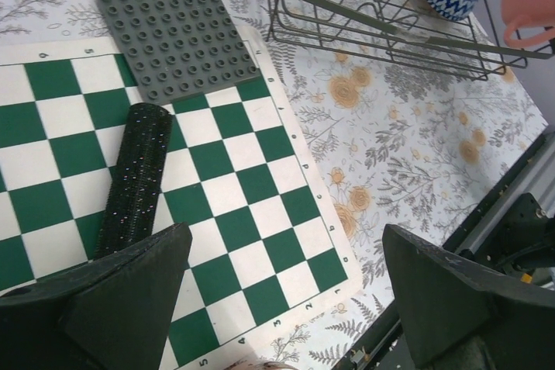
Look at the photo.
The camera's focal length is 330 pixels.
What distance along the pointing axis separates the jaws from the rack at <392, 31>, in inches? 10.4
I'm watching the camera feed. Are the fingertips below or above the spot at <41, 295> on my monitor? above
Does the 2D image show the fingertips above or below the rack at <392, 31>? below
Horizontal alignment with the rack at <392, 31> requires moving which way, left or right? right
